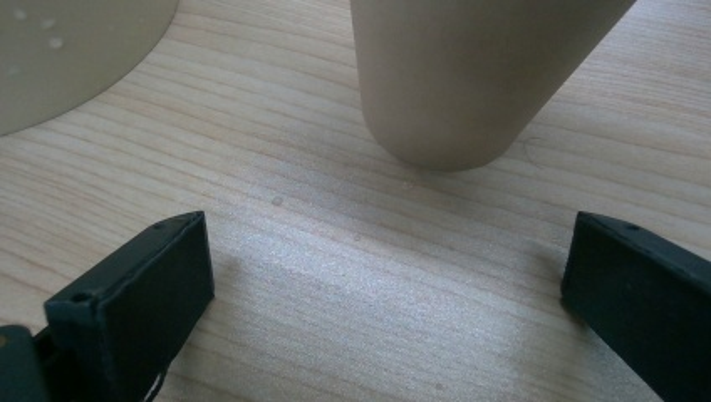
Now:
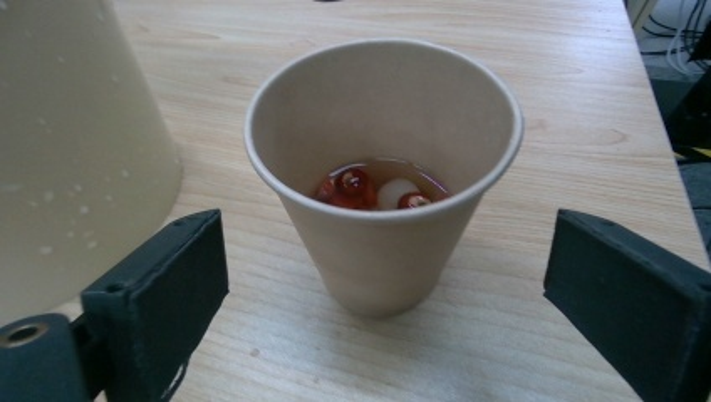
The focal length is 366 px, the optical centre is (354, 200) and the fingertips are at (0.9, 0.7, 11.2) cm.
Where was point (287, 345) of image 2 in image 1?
[320, 196]
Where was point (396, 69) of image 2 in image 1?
out of view
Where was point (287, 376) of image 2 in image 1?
[319, 230]
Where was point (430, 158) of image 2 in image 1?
out of view
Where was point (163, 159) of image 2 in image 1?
out of view
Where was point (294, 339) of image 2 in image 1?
[328, 189]
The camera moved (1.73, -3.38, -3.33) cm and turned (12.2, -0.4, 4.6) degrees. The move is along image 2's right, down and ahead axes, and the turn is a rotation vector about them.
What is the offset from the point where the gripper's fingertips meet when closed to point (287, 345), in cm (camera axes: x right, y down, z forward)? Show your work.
In image 1: (320, 196)
Lens distortion: small
With the camera's turn undone = (320, 196) rotated by (-12.2, 0.4, -4.6) degrees = (325, 278)
Disparity in y = 278 − 345 = -67 px
Pixels from centre = 278 − 200 = 78 px
Depth = (focal length × move down − pixels from centre × move ahead) ÷ disparity = (366 × (-3.38) − 78 × (-3.33)) ÷ (-67) = (-1237.08 − (-259.74)) ÷ (-67) = -977.34 ÷ (-67) = 14.6 cm
Right of the camera = (x − centre x) × depth ÷ focal length = (287 − 354) × 14.6 ÷ 366 = -2.7 cm
Down from the camera = (y − centre y) × depth ÷ focal length = (345 − 200) × 14.6 ÷ 366 = 5.8 cm
Offset = (right, down, depth) − fingertips = (-2.7, 5.8, 14.6) − (0.9, 0.7, 11.2) = (-3.6, 5.1, 3.4) cm
If I closed now, would that point be between the fingertips? no
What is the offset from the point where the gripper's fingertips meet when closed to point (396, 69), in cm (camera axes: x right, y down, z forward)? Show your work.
In image 1: out of view, so can't triangulate
Depth by eye ≈ 12.7 cm
Right of the camera = (x − centre x) × depth ÷ focal length = (396 − 354) × 12.7 ÷ 366 = 1.5 cm
Down from the camera = (y − centre y) × depth ÷ focal length = (69 − 200) × 12.7 ÷ 366 = -4.5 cm
Offset = (right, down, depth) − fingertips = (1.5, -4.5, 12.7) − (0.9, 0.7, 11.2) = (0.6, -5.2, 1.5) cm
If I closed now, would that point be between the fingertips? no
